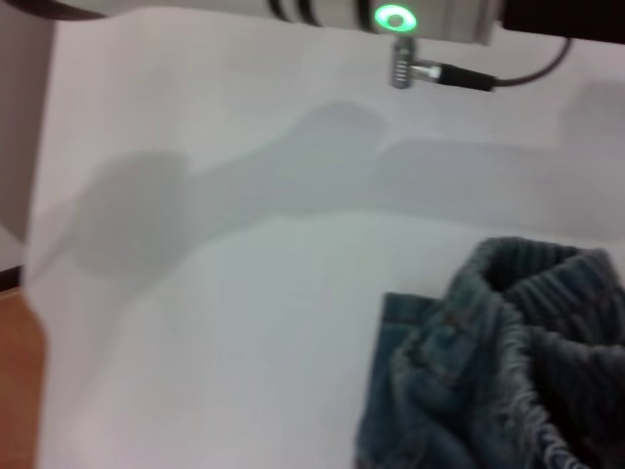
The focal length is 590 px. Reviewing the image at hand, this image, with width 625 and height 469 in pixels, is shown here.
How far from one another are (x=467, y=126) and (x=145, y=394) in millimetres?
240

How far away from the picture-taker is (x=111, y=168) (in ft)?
1.325

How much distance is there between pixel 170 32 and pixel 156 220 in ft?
0.541

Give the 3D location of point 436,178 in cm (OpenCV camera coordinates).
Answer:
(6.9, -3.4, 34.8)

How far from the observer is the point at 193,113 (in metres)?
0.412

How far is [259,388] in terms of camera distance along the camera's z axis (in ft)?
1.000

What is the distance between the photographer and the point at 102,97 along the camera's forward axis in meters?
0.437

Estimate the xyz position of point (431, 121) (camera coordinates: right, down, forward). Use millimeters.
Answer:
(69, -71, 367)

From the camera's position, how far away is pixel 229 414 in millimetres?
300

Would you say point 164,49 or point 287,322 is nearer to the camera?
point 287,322

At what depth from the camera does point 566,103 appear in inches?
13.69

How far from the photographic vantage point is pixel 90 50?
46.3 cm

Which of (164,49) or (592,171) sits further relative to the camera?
(164,49)

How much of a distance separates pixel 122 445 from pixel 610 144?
307mm

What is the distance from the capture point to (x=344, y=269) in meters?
0.330

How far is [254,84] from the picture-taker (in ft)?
1.358

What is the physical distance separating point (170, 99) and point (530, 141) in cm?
24.5

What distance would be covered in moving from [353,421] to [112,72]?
315mm

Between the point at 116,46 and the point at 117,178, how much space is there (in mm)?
125

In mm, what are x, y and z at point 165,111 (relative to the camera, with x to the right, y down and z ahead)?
(-108, -87, 418)
